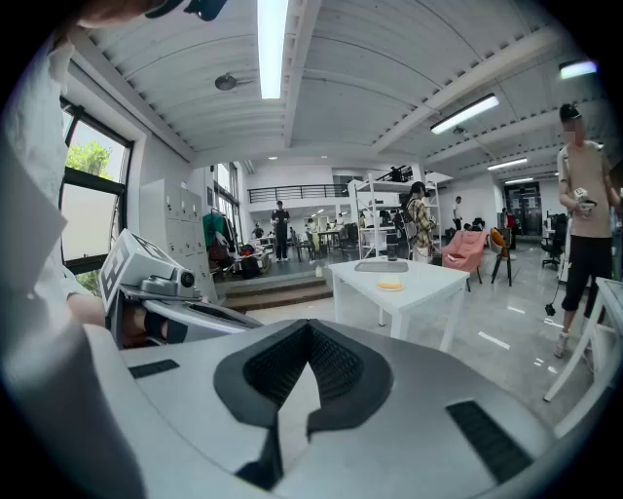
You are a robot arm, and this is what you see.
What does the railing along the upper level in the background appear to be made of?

The railing appears to be made of dark metal.

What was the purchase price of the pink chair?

The photo cannot reveal its price.

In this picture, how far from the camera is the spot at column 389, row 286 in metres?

Approximately 0.62 meters.

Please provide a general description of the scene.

The photo shows a bright, open indoor workspace seen through a wide-angle lens, with a gripper in the foreground. A white table stands near the centre, with shelving and a pink chair beyond it. Several people are present, and windows line the left side of the room.

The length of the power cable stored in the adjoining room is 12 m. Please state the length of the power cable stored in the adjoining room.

The power cable is 12 m long.

